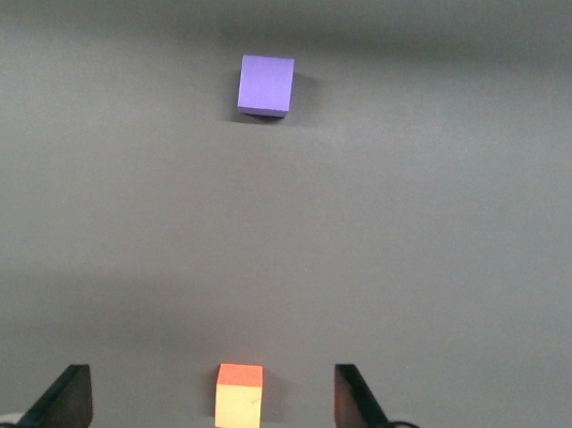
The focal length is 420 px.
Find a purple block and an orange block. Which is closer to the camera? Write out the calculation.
Purple block: at (266, 81), depth ≈ 48.6 cm
Orange block: at (240, 381), depth ≈ 55.6 cm
Comparison: 48.6 < 55.6
Answer: purple block
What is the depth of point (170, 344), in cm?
60.2
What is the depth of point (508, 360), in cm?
57.4
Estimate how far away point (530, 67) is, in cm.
51.9
